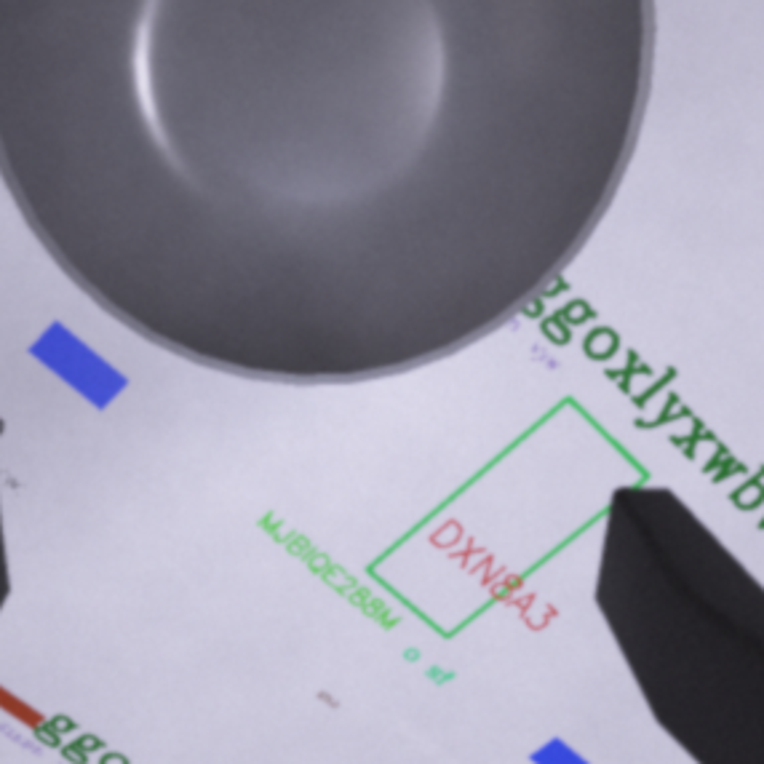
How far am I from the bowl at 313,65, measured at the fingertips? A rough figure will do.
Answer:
14 centimetres
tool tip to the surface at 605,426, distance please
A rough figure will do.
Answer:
17 centimetres
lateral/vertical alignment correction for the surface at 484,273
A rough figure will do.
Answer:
right: 5 centimetres, up: 0 centimetres
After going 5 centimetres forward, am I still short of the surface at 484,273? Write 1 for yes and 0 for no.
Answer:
1
